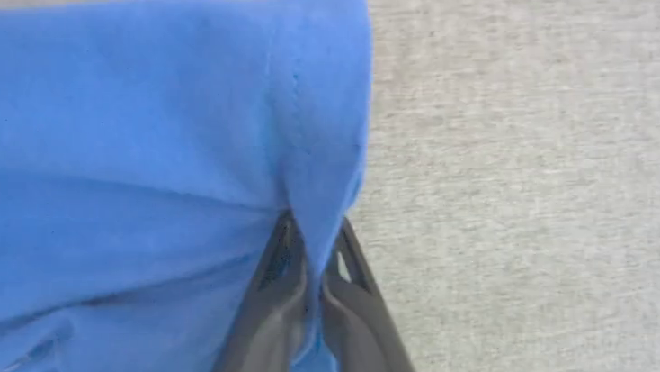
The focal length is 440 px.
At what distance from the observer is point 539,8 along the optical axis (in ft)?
0.40

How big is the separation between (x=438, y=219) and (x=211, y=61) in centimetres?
7.2

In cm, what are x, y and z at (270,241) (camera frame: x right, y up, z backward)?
(-1.2, -1.2, -9.2)

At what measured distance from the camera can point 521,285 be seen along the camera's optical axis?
0.435 ft

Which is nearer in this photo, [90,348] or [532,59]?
[90,348]

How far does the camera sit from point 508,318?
0.437ft

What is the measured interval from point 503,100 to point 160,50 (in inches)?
3.51

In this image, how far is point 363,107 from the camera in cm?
9.9

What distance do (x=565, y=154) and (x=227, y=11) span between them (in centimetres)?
10.0

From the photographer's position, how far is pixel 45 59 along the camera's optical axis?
86 millimetres

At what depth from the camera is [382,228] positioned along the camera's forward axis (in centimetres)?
11.9

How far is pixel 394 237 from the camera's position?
0.12m

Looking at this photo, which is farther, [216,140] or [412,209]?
[412,209]

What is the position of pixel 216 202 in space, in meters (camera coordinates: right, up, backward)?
(-0.025, -0.004, -0.098)

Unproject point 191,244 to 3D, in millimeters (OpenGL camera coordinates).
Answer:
(-31, -13, -97)

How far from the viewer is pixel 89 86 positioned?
0.09 metres

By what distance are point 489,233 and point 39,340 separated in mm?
115

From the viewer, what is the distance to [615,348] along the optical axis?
5.64 inches

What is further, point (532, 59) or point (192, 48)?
point (532, 59)

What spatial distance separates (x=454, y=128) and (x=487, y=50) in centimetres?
2.2
